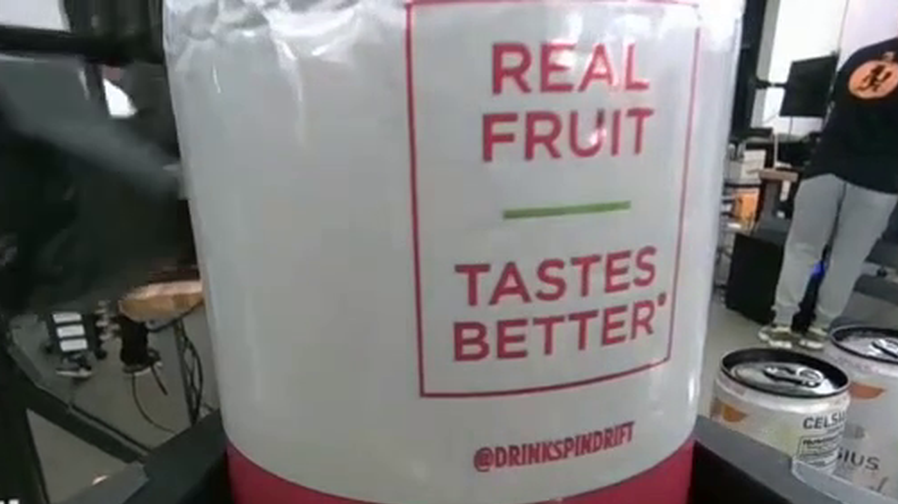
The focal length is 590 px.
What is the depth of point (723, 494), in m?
0.073
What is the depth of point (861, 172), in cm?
256.3
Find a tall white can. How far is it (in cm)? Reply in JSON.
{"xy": [451, 151], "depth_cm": 5.3}
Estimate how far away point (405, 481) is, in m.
0.061
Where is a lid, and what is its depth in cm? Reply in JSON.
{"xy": [789, 374], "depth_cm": 28.3}
